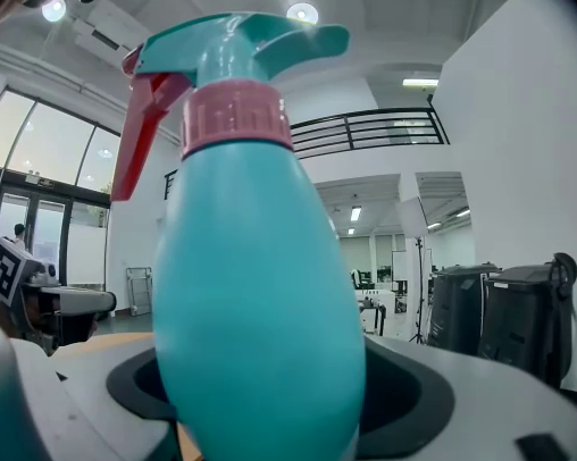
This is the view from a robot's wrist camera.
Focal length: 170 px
camera distance difference pixel x=177, y=143 vs pixel x=244, y=152 = 13 feet
est. distance pixel x=130, y=281 to pixel x=314, y=135 = 15 feet
camera-to-pixel x=130, y=281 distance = 9 feet
foreground pick, pixel x=272, y=269 vs pixel x=124, y=263 = Pixel x=272, y=269
camera depth of pixel x=314, y=135 = 9 feet
Distance (pixel x=124, y=263, pixel x=301, y=402) = 14 feet
distance from pixel x=272, y=269 to pixel x=177, y=143 = 18 feet
